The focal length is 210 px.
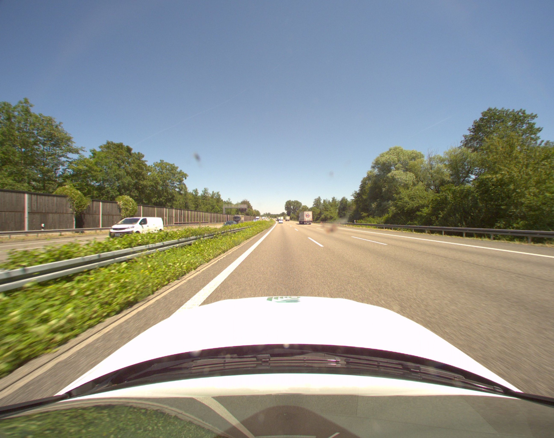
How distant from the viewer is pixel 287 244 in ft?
41.2

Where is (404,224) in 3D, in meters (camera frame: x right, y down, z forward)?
(16.13, 0.84, 26.99)

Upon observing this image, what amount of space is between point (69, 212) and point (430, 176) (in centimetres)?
6217

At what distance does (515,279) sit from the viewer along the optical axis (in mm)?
4886

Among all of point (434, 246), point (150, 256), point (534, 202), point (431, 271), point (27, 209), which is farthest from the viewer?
point (27, 209)

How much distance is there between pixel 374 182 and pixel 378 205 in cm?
601

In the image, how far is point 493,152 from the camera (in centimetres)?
1737

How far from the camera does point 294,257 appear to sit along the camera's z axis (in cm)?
835

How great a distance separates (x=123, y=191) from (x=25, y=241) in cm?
1713

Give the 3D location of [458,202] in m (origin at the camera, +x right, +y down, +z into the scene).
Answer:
(16.78, -1.44, 19.53)

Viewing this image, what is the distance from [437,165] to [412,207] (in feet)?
82.5

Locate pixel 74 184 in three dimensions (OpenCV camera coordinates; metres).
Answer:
(-25.44, -4.10, 25.60)

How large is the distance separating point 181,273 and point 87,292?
2.24m

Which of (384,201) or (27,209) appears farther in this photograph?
(384,201)

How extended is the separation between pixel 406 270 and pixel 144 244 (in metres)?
7.86

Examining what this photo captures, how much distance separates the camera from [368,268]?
20.2 ft

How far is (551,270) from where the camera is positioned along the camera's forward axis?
5588 millimetres

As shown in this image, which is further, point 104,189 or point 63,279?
point 104,189

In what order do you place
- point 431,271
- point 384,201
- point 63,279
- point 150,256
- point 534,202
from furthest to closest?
point 384,201, point 534,202, point 150,256, point 431,271, point 63,279

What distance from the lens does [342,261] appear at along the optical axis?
7.36 m

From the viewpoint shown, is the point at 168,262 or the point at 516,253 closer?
the point at 168,262

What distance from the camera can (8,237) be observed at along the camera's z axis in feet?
60.5

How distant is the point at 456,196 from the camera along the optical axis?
19.6m
